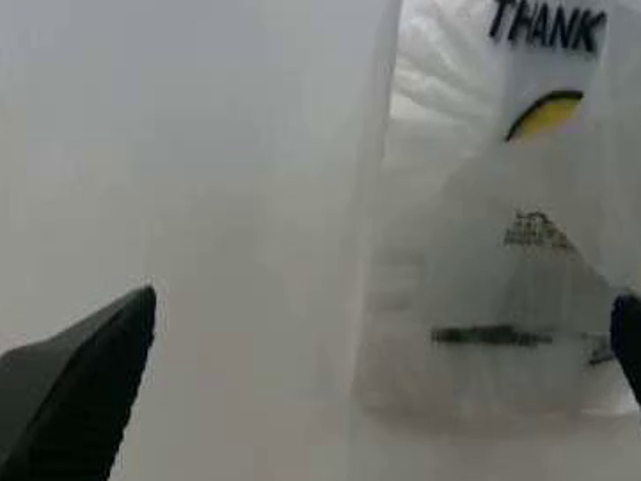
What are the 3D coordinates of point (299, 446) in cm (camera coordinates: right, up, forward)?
(-2.0, -15.2, 55.5)

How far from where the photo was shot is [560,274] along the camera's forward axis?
0.513m

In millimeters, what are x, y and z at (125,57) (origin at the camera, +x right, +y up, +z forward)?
(-151, 105, 461)

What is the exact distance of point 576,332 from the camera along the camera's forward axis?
0.528 meters

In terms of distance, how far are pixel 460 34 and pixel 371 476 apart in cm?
32.5

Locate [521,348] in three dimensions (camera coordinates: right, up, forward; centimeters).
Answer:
(18.7, -7.6, 52.5)

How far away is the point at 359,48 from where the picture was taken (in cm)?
47.5

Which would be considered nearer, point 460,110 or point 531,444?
point 460,110

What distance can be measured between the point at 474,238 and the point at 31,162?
0.368 metres

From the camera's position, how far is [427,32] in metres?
0.454

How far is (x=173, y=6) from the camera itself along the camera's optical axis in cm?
45.5

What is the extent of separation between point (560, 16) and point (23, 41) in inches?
16.46

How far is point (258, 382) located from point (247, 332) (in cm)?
3.9

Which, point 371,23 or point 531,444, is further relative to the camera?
point 531,444

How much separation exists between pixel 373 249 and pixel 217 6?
0.189 metres

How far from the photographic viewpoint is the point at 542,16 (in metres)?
0.465

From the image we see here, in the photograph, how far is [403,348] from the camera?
1.674 ft

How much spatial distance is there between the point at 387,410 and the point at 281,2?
29.4 centimetres

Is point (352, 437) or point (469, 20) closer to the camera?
point (469, 20)

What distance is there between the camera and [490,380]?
1.741 feet

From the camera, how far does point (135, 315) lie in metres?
0.111
